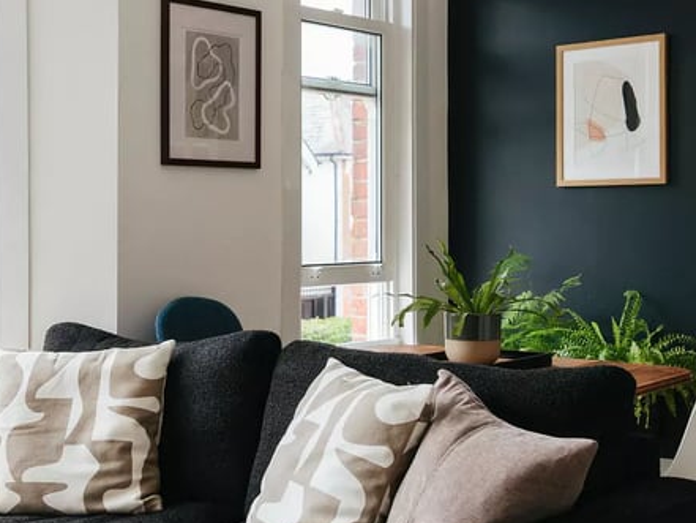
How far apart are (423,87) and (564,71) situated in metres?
0.65

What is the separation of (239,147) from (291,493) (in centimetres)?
218

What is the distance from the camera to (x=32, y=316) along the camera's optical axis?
4.03 meters

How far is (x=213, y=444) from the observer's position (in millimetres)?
3019

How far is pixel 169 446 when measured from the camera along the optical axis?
310cm

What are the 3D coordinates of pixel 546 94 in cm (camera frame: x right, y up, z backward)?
(87, 74, -523)

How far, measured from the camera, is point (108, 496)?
2939 mm

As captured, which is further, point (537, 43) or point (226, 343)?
point (537, 43)

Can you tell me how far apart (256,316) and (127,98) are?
102cm

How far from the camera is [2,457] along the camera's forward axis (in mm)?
3001

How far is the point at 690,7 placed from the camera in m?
4.82

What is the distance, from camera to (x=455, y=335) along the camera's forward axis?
3.65 meters

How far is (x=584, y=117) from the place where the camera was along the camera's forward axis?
16.7 ft

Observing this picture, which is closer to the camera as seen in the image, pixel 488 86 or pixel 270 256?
pixel 270 256

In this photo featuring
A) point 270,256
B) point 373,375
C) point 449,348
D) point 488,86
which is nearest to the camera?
point 373,375

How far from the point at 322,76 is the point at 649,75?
4.46 feet

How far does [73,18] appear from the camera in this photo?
403 centimetres

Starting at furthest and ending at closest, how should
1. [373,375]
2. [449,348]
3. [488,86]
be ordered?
[488,86]
[449,348]
[373,375]

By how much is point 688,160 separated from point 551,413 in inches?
105

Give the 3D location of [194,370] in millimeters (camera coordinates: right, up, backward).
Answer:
(-414, -294, -3103)

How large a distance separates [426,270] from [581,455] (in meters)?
3.31

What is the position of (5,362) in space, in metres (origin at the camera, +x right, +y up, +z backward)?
(-0.96, -0.28, -3.20)

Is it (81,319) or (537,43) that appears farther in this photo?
(537,43)
